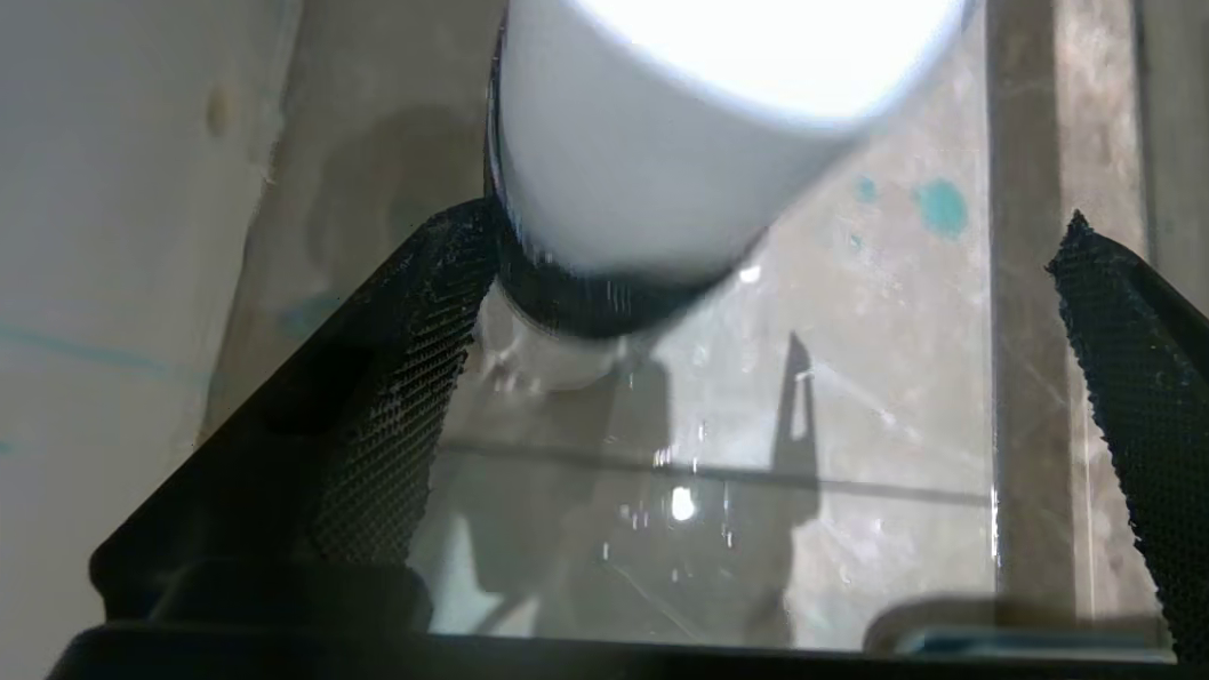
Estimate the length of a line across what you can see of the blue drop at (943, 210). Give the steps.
Physical size ≈ 3.0 cm
Edges: (932, 180), (954, 238)
Size in pixels = √((954 − 932)² + (238 − 180)²) = 62 px
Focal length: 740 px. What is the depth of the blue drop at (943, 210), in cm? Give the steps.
Depth = focal length × physical size ÷ size in pixels = 740 × 3.0 ÷ 62 = 35.8 cm
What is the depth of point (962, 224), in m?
0.354
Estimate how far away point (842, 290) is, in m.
0.325
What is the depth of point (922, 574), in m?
0.302
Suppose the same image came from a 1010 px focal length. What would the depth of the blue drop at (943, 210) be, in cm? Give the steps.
Depth = focal length × physical size ÷ size in pixels = 1010 × 3.0 ÷ 62 = 48.9 cm
